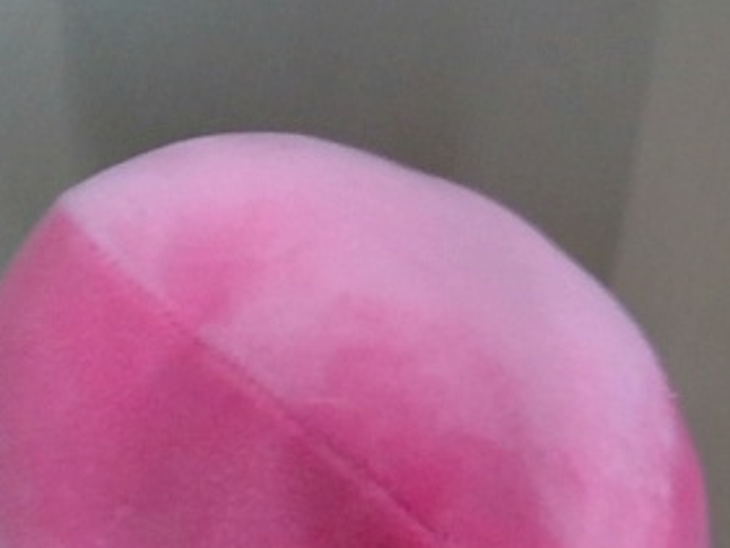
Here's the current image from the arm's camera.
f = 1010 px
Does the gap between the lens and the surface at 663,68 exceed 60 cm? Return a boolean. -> False
